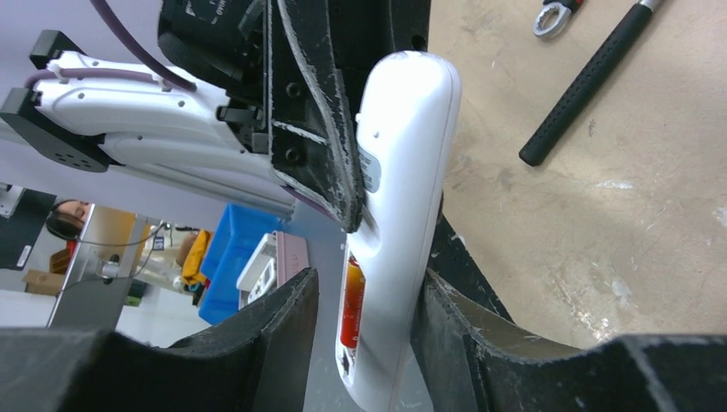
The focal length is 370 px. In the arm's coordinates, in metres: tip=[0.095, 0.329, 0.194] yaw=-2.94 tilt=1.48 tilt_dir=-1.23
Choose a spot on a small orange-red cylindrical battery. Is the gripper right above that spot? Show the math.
Small orange-red cylindrical battery: at (354, 279)
Going straight down, the gripper lands at: (365, 277)
Offset right in the picture ≈ 0.003 m
Offset up in the picture ≈ -0.005 m
Picture right, in the arm's axes = (cos(yaw), sin(yaw)) = (cos(-2.94), sin(-2.94)) = (-0.980, -0.200)
Picture up, in the arm's axes = (-sin(yaw), cos(yaw)) = (0.200, -0.980)
Move = offset right × picture right + offset up × picture up = 0.003 × (-0.980, -0.200) + (-0.005) × (0.200, -0.980) = (-0.004, 0.004) m
Goal = tip + move = (0.095, 0.329) + (-0.004, 0.004) = (0.091, 0.333) m
Length of the move = √((-0.004)² + 0.004²) = 0.006 m
Lined up (within 0.02 m)? 0.006 < 0.02, so yes
